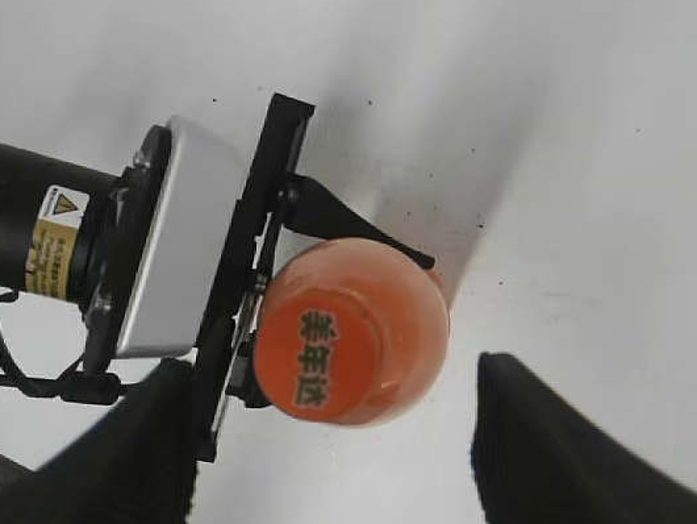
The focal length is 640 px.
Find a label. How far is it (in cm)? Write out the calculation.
Location: (63, 207)
Edges: (42, 294), (67, 188)
Span in the image = √((67 − 42)² + (294 − 188)²) = 109 px
Actual span ≈ 4.2 cm
Distance = focal length × actual span ÷ span in the image = 640 × 4.2 ÷ 109 = 24.7 cm
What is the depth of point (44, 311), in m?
0.428
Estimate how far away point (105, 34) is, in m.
0.417
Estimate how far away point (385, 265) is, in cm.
18.6
